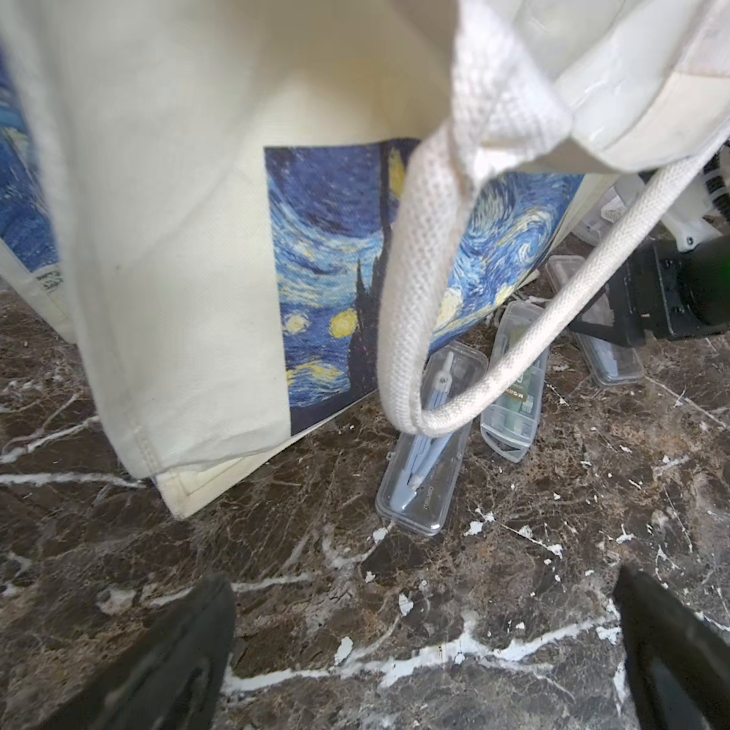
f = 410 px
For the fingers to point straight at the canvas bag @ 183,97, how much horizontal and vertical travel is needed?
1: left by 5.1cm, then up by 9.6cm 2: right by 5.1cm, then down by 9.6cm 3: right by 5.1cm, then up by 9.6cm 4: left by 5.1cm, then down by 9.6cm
1

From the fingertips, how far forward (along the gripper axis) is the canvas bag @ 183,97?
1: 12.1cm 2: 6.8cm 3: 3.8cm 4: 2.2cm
3

